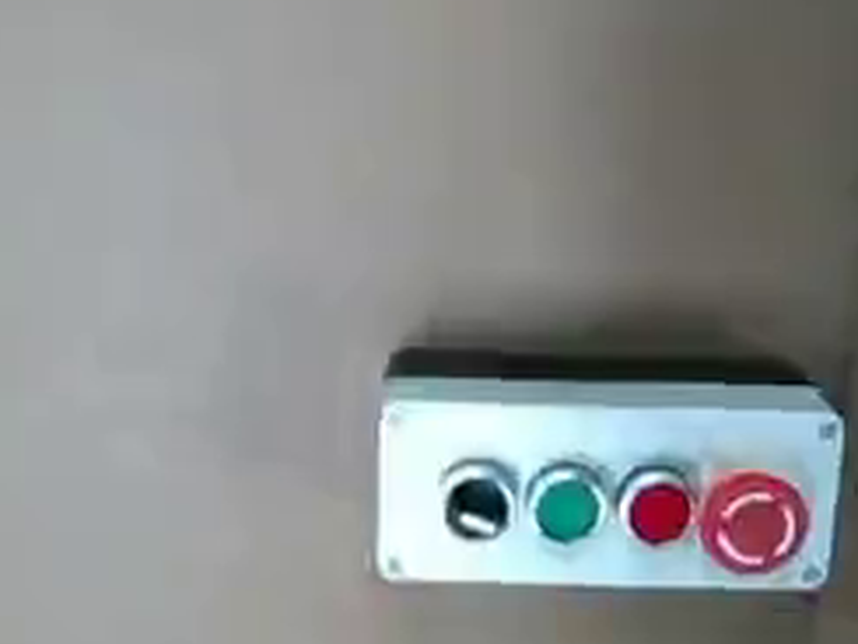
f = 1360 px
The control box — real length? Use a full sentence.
Measured along its longest side, the control box is about 172 mm.

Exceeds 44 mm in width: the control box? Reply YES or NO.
YES

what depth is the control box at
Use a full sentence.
From the lens, the control box is about 500 mm away.

